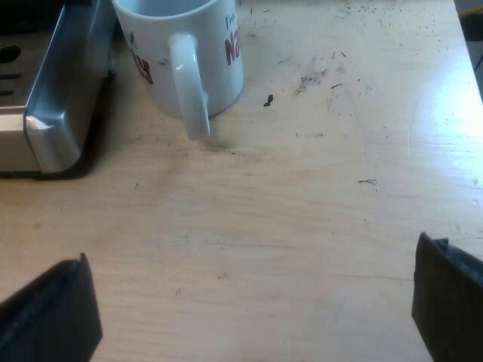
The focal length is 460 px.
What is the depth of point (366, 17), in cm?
41.2
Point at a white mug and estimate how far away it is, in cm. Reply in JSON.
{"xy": [183, 41], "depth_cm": 29.4}
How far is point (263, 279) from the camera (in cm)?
28.9
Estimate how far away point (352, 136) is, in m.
0.34
